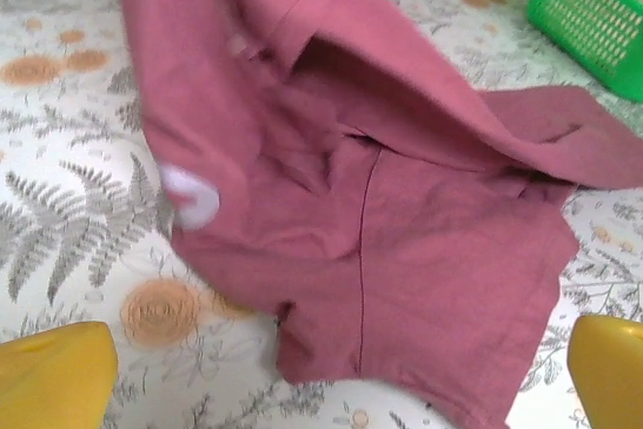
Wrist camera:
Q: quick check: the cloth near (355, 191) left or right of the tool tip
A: right
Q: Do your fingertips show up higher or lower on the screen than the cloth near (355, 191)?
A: lower
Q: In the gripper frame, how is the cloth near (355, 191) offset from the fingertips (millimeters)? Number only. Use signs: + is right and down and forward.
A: 12, 77, 206
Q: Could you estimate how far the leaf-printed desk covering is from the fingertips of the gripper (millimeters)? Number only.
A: 243
